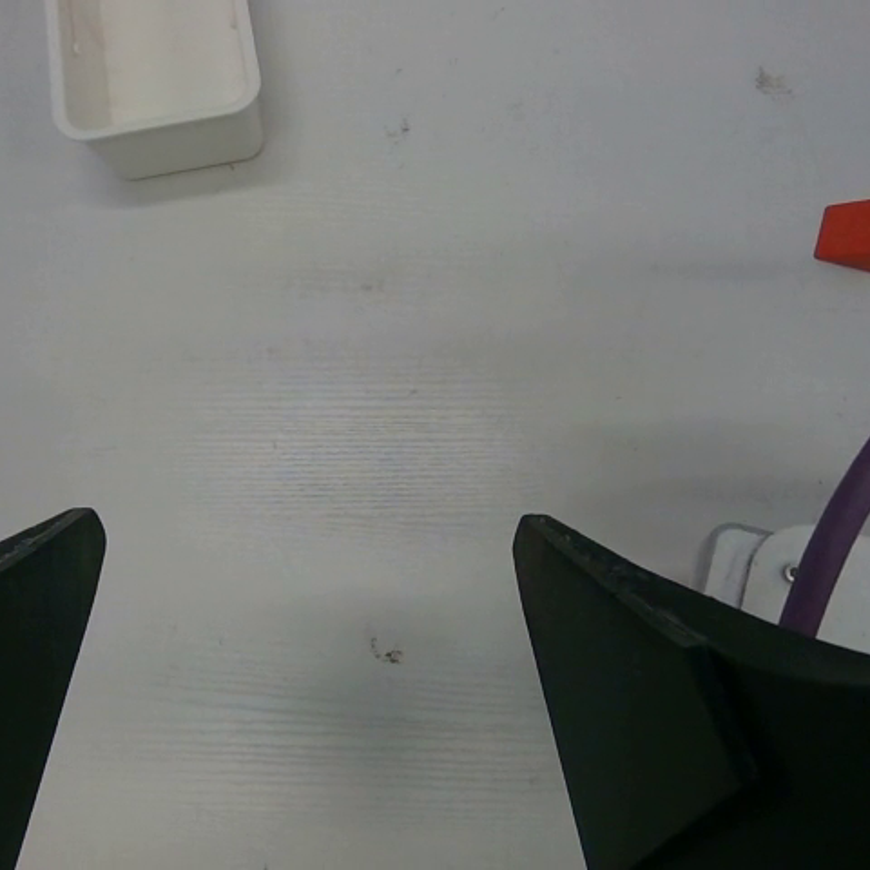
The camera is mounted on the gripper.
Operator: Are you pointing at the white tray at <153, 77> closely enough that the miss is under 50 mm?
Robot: Nope.
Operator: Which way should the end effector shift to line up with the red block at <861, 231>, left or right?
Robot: Right, no doubt.
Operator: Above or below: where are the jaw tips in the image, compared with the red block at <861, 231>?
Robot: In the image, the jaw tips are below the red block at <861, 231>.
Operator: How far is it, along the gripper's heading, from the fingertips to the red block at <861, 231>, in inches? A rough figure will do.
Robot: 9 in in the pointing direction.
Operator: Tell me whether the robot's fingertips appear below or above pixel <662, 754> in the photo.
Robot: The robot's fingertips appear above pixel <662, 754> in the photo.
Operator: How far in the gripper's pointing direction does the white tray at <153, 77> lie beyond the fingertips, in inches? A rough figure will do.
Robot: About 13 in.
